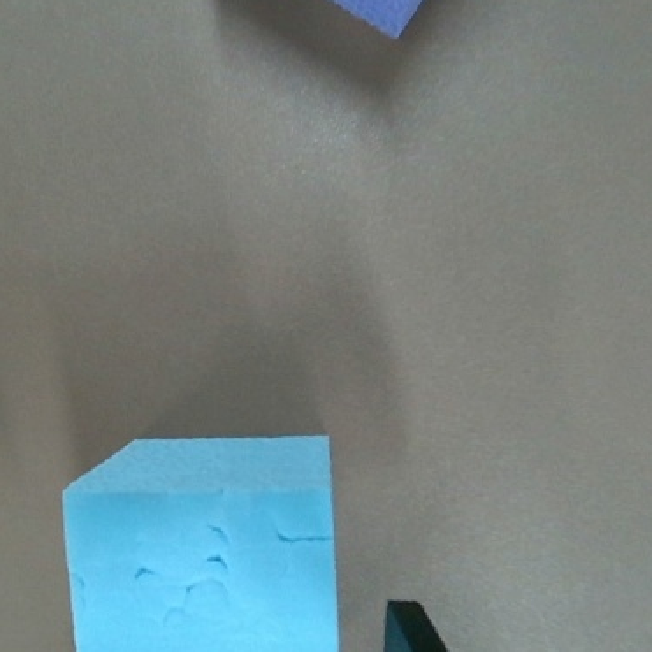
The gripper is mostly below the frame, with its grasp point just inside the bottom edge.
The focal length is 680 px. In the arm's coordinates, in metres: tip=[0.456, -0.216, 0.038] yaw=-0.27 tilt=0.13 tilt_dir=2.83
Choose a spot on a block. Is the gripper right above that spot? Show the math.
Block: pixel (208, 605)
Going straight down, the gripper lands at: (184, 639)
Gap right in the image ≈ 0.008 m
Gap up in the image ≈ 0.015 m
Image right, in the arm's axes = (cos(yaw), sin(yaw)) = (cos(-0.27), sin(-0.27)) = (0.964, -0.267)
Image up, in the arm's axes = (-sin(yaw), cos(yaw)) = (0.267, 0.964)
Move = gap right × image right + gap up × image up = 0.008 × (0.964, -0.267) + 0.015 × (0.267, 0.964) = (0.012, 0.012) m
New position = tip + move = (0.456, -0.216) + (0.012, 0.012) = (0.468, -0.204) m
Distance to move = √(0.012² + 0.012²) = 0.017 m
Lined up (within 0.02 m)? 0.017 < 0.02, so yes
